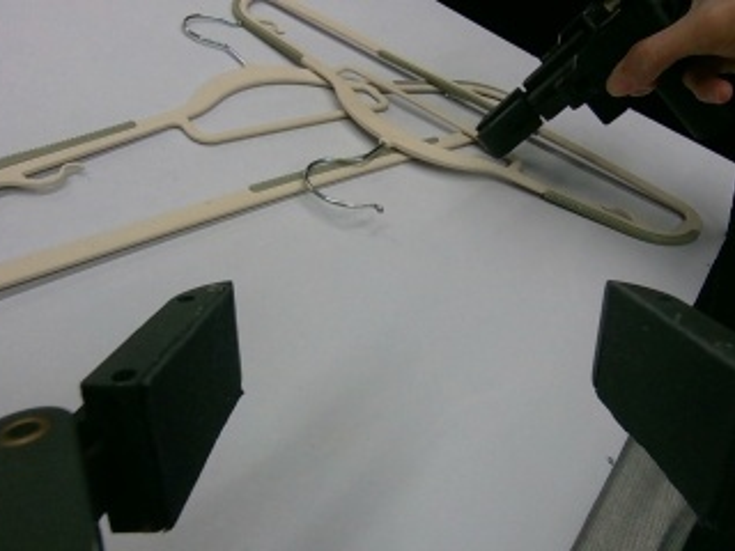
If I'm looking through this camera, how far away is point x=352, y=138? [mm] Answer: 330 millimeters
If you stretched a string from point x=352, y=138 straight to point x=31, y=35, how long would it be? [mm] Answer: 209 millimeters
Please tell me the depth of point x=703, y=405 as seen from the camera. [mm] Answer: 72 millimeters
